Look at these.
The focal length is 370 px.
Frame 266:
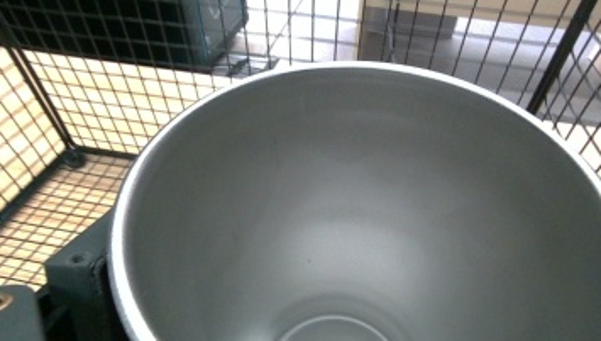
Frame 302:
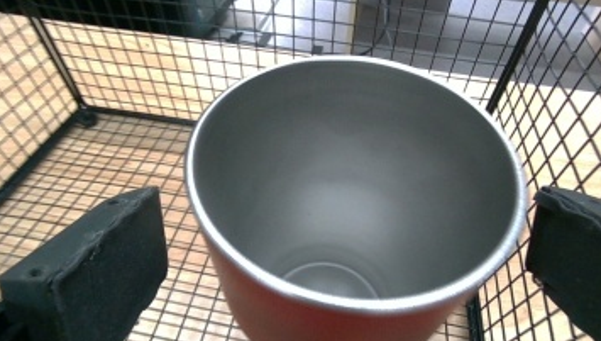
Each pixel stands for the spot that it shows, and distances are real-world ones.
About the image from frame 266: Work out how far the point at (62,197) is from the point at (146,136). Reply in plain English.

Roughly 3.2 in in a straight line.

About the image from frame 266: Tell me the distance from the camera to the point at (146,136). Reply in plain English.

Depth: 12.8 in.

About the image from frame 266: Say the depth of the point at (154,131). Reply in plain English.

Somewhere near 13.0 in.

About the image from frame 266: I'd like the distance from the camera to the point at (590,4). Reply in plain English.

Somewhere near 5.8 in.

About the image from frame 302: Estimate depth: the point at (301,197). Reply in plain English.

That's 5.9 in.

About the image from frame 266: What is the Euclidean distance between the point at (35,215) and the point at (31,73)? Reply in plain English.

Around 3.9 in.

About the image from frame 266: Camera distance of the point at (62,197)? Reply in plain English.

I'd say 10.9 in.

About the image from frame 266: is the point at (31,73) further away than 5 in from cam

Yes.

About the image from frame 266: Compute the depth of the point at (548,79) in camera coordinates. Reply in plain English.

About 6.8 in from the camera.

